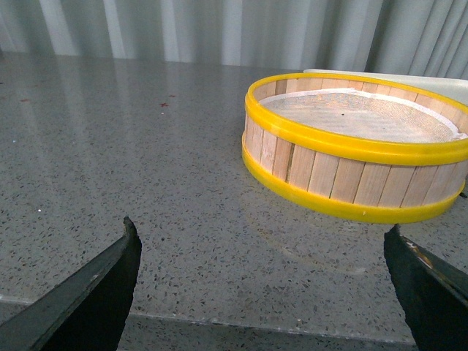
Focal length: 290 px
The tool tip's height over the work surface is 73 millimetres.
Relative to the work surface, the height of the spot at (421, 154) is 60 millimetres.
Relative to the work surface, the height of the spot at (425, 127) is 31 millimetres.
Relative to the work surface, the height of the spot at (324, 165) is 41 millimetres.
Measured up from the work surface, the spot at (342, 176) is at 36 millimetres.
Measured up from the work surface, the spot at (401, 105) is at 42 millimetres.
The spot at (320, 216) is 0 millimetres above the work surface.
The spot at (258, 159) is 21 millimetres above the work surface.
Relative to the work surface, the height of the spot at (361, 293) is 0 millimetres.
